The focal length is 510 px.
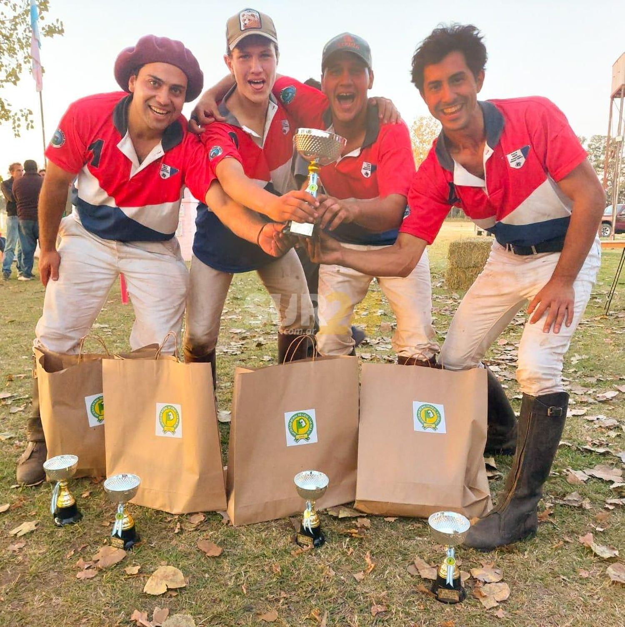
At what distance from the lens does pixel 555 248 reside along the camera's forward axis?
99.7 inches

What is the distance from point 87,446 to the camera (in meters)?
2.72

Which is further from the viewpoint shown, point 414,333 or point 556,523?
point 414,333

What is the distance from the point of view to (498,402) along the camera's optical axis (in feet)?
10.00

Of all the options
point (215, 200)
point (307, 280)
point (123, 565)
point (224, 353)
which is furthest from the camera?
point (224, 353)

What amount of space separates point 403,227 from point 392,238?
0.77ft

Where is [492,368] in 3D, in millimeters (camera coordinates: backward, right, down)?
(-4727, 1674, 516)

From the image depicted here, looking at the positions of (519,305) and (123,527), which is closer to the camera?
(123,527)

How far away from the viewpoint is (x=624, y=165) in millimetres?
17969

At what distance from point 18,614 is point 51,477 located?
584 millimetres

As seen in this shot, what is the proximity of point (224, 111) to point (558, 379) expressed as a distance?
2.31 metres

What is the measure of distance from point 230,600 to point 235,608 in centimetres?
5

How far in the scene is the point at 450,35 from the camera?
241cm

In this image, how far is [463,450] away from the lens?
239 centimetres

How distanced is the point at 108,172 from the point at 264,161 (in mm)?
881

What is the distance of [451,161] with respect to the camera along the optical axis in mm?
2613

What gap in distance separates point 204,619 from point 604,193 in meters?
2.48

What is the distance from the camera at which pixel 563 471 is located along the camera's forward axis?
294cm

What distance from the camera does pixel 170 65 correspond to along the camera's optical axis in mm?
2658

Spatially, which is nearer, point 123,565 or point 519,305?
point 123,565

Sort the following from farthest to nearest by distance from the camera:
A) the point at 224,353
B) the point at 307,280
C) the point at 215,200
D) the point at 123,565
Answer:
the point at 224,353, the point at 307,280, the point at 215,200, the point at 123,565

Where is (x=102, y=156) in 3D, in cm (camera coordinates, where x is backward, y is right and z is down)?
(-279, -115, -86)

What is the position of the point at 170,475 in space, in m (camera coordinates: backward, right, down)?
(-2.46, -0.69, 0.79)
